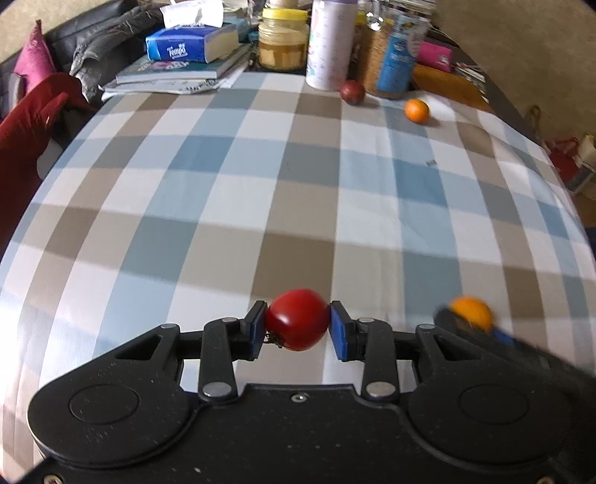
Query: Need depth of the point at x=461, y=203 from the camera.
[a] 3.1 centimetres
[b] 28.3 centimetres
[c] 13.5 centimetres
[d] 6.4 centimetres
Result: [b] 28.3 centimetres
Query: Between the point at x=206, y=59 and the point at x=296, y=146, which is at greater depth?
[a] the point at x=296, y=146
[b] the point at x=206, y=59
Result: [b] the point at x=206, y=59
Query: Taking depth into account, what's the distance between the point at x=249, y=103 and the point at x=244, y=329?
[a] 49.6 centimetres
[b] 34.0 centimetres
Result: [b] 34.0 centimetres
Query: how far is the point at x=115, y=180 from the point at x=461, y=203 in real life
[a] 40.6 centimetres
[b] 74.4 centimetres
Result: [a] 40.6 centimetres
